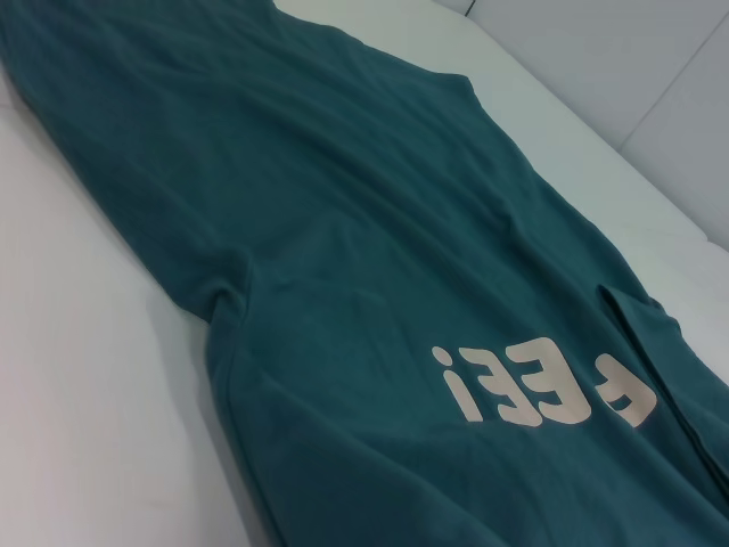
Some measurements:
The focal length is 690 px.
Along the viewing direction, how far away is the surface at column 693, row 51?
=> 36.6 in
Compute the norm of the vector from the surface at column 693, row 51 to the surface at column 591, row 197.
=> 13.1 in
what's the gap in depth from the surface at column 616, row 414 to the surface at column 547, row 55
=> 27.6 in
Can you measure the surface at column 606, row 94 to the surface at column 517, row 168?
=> 17.7 in
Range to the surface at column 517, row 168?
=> 26.1 in
